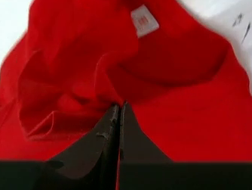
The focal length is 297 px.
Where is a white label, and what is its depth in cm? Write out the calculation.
Location: (145, 21)
Endpoints: (137, 8), (149, 33)
Apparent span = √((149 - 137)² + (33 - 8)²) = 28 px
True span ≈ 2.5 cm
Distance = focal length × true span / apparent span = 297 × 2.5 / 28 = 26.5 cm
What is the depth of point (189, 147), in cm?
25.2
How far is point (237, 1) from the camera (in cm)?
22.5
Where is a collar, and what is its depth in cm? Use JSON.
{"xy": [171, 56], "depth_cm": 25.2}
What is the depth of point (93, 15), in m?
0.27
